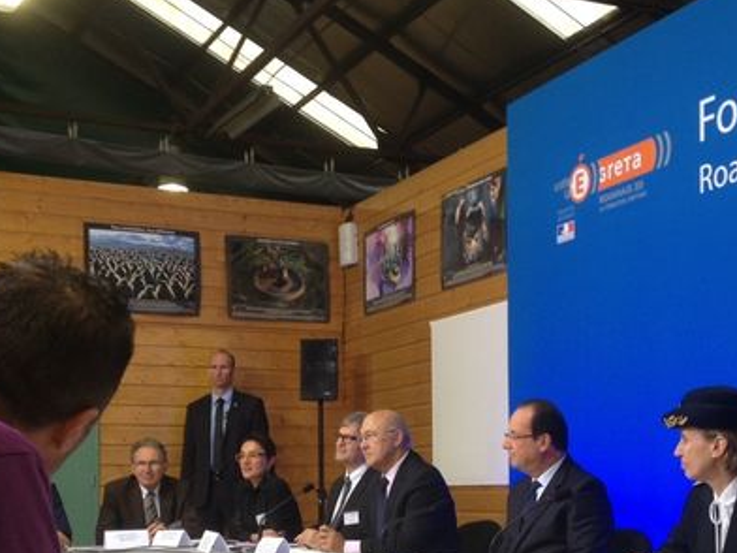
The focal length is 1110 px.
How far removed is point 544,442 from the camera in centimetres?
385

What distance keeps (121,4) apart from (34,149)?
2.01 metres

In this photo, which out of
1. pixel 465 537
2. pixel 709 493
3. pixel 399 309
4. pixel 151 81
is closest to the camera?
pixel 709 493

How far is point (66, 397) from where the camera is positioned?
3.46 feet

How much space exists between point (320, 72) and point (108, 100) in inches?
76.4

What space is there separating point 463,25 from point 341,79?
1126 mm

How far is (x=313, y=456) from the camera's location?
320 inches

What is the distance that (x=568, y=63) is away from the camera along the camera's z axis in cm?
779

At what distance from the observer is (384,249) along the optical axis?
7882mm

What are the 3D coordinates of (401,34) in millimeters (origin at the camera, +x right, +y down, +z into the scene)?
(244, -1788, 8252)

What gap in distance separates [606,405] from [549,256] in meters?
0.90

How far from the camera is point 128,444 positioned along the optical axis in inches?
297

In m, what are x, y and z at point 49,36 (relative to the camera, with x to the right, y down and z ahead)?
(-2.69, -2.02, 9.46)

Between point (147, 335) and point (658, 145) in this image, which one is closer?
point (658, 145)

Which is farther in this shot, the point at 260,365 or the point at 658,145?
the point at 260,365

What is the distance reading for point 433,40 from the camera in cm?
821

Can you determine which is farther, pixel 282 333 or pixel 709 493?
pixel 282 333

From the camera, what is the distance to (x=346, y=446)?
17.2ft

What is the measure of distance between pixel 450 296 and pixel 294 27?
6.91 ft

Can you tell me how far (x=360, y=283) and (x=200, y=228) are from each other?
1234 millimetres

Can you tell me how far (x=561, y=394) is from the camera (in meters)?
5.33

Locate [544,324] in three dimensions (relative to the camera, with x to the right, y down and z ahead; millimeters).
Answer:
(885, 241, 5558)

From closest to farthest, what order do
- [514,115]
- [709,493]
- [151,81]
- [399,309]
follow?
[709,493] < [514,115] < [399,309] < [151,81]
